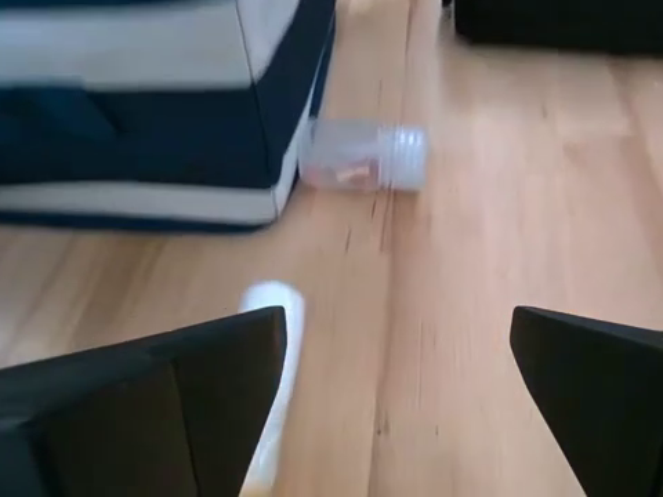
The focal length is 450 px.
Measured in 3D, the distance from the spot at (564, 258) to the spot at (358, 131) is one hundred twenty-three millimetres.
The spot at (564, 258) appears at a camera distance of two hundred four millimetres.
The camera sees the spot at (583, 290) at a depth of one hundred ninety-three millimetres.
The camera sees the spot at (561, 296) at a depth of one hundred ninety-three millimetres.
Comparing the spot at (8, 298) with the spot at (434, 472), the object at greater depth is the spot at (8, 298).
The direct distance between the spot at (434, 472) and the spot at (561, 296) works out to ninety-five millimetres.
